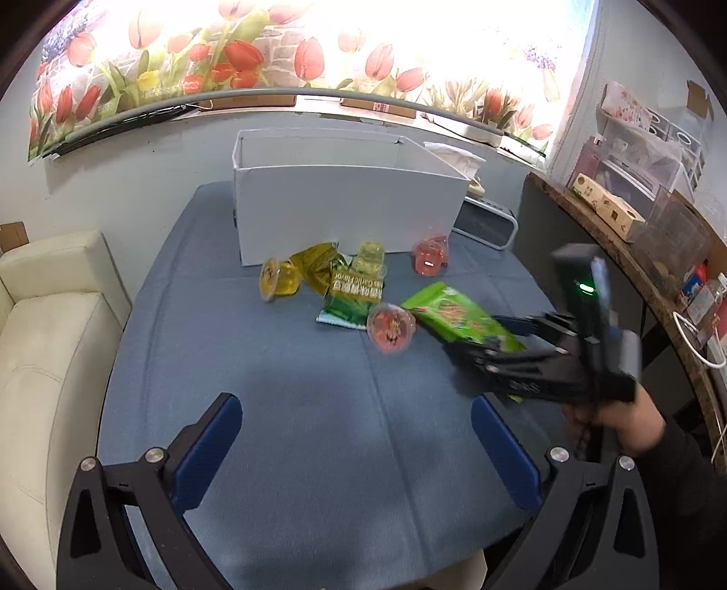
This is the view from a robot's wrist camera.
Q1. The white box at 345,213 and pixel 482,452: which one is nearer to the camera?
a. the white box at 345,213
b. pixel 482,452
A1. b

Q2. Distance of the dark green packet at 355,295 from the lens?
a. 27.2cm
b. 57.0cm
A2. a

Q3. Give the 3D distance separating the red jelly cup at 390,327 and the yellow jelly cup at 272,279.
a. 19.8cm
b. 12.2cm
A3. b

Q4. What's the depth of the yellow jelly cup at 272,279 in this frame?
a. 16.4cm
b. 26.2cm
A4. b

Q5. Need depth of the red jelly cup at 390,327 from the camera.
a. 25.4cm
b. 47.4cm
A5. a

